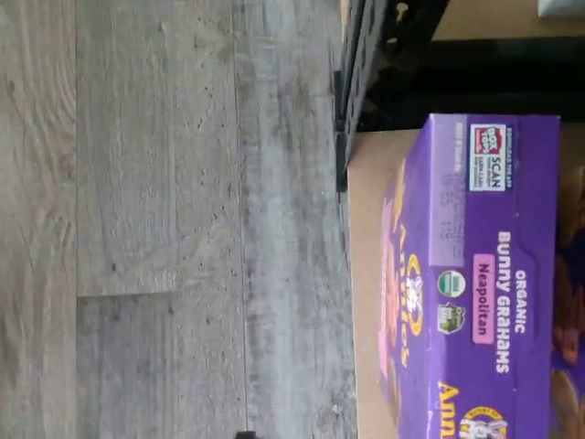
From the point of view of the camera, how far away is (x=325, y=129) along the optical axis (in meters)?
0.488

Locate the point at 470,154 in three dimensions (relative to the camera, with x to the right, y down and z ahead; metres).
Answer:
(0.062, -0.028, 0.202)

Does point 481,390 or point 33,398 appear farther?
point 33,398

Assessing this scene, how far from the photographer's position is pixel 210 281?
474mm

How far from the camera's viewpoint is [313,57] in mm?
495

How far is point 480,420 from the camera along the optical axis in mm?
193

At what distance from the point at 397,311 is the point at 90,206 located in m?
0.319

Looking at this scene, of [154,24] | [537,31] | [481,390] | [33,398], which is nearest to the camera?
[481,390]

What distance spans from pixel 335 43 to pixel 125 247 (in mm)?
259

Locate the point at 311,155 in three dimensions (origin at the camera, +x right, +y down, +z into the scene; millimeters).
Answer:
(10, -66, 486)

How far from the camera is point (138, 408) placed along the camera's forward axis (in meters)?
0.463

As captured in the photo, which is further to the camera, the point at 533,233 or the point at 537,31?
the point at 537,31

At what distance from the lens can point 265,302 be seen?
471mm

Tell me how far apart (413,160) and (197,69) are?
12.15 inches

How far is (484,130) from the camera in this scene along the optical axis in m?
0.203

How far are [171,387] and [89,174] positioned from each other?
19.8 cm

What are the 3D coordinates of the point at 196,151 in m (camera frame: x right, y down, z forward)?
(-0.092, -0.069, 0.487)

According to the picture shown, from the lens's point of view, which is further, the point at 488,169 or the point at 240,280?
the point at 240,280

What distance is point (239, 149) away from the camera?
48.7 cm

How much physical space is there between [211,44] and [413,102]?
0.740 ft

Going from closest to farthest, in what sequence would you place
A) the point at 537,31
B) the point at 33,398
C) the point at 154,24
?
the point at 537,31 < the point at 33,398 < the point at 154,24

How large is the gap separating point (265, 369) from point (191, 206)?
15.4cm

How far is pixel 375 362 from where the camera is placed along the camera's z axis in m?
0.395
